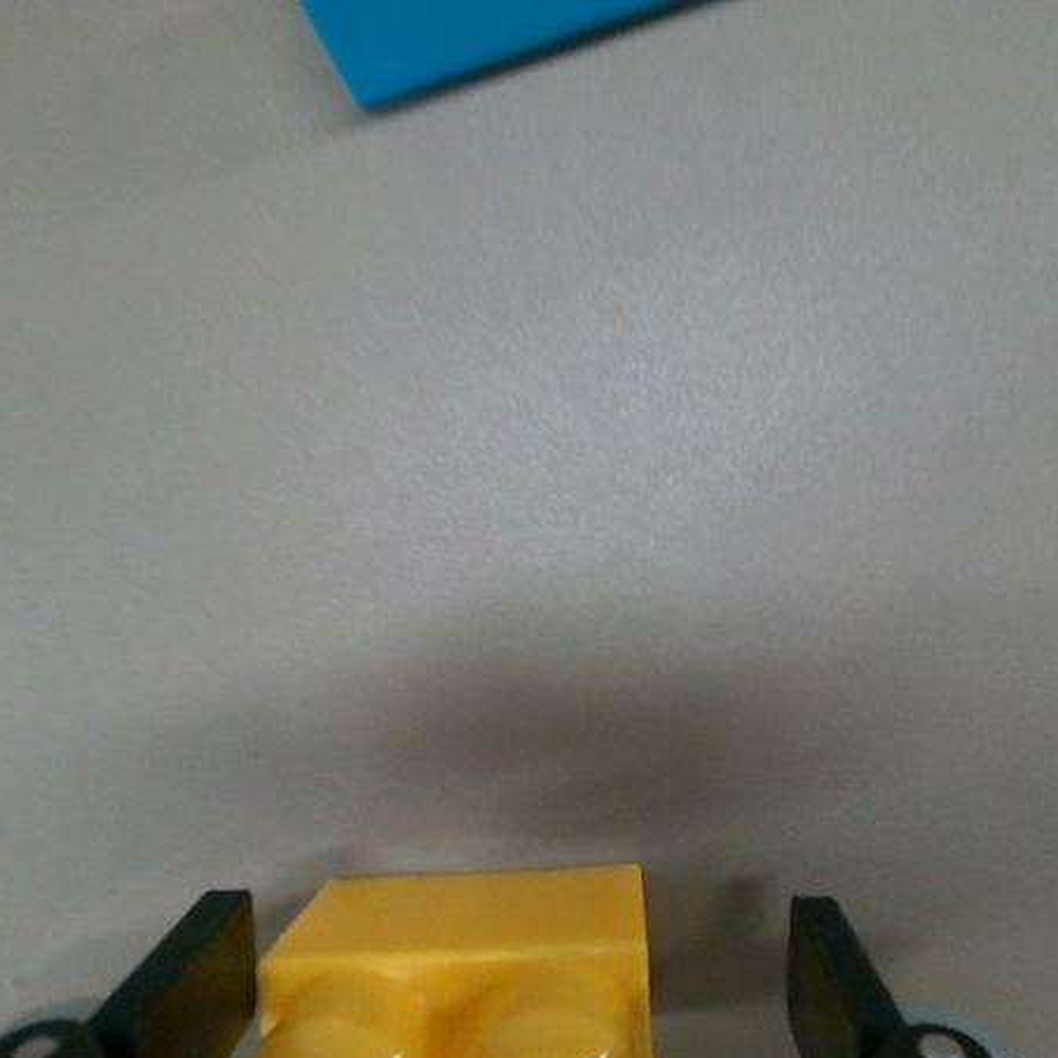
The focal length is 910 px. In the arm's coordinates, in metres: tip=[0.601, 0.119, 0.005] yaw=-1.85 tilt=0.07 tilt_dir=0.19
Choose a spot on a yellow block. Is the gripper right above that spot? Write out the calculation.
Yellow block: at (462, 993)
Spot straight below the gripper: (526, 915)
Offset right in the image ≈ -0.008 m
Offset up in the image ≈ -0.003 m
Image right, in the arm's axes = (cos(yaw), sin(yaw)) = (cos(-1.85), sin(-1.85)) = (-0.276, -0.961)
Image up, in the arm's axes = (-sin(yaw), cos(yaw)) = (0.961, -0.276)
Move = offset right · image right + offset up · image up = -0.008 · (-0.276, -0.961) + (-0.003) · (0.961, -0.276) = (-0.001, 0.009) m
Goal = tip + move = (0.601, 0.119) + (-0.001, 0.009) = (0.600, 0.128) m
Length of the move = √((-0.001)² + 0.009²) = 0.009 m
Lined up (within 0.02 m)? 0.009 < 0.02, so yes
